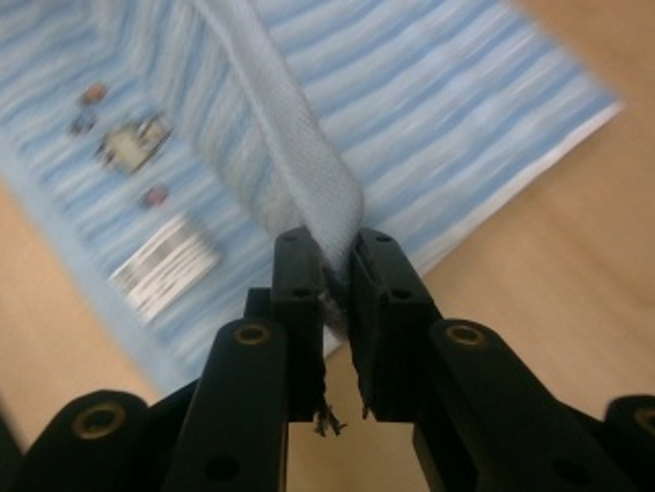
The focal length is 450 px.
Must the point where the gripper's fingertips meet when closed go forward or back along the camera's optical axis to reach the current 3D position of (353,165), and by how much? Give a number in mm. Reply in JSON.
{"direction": "forward", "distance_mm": 106}

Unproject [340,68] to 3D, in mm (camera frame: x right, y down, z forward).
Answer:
(7, -92, 232)

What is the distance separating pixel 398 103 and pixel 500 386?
0.19 meters

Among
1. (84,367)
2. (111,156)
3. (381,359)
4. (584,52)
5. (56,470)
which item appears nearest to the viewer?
(56,470)

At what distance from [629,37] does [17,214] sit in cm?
33.6

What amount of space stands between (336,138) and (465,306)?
10.0 centimetres

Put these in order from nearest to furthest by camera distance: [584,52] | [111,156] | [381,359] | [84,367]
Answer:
[381,359], [84,367], [111,156], [584,52]

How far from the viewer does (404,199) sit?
218mm

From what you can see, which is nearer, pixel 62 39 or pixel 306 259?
pixel 306 259

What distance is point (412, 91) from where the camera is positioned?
23.5cm

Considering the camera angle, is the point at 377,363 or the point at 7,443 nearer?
the point at 377,363

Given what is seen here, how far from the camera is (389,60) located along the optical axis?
23.8cm

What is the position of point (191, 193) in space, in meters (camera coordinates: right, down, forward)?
(-0.063, -0.024, 0.200)

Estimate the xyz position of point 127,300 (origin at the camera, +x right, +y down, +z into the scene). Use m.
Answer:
(-0.086, 0.023, 0.184)

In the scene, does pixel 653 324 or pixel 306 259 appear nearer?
pixel 306 259

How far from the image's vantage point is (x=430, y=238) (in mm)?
214

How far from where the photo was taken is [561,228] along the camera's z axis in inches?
8.92

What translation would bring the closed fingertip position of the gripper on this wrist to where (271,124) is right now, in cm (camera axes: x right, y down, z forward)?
(-1.4, -3.9, 0.6)

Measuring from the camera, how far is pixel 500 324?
0.684ft

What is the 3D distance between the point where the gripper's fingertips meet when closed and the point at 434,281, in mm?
109

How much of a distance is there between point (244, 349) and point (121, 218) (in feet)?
0.49

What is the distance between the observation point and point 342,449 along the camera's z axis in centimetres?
18.3

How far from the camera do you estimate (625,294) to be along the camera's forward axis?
0.730ft

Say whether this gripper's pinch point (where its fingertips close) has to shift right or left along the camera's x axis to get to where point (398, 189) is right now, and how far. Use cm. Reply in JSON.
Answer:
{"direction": "right", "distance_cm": 3.5}

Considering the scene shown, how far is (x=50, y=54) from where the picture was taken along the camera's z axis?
21.0 cm

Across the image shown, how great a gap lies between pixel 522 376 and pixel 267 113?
0.09 metres

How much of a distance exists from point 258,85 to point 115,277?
0.12 meters
